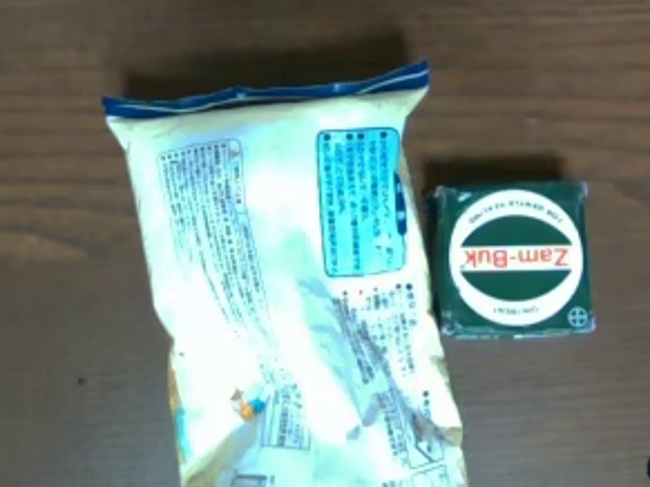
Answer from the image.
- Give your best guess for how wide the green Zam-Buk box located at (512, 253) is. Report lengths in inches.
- My estimate is 2.5 inches.
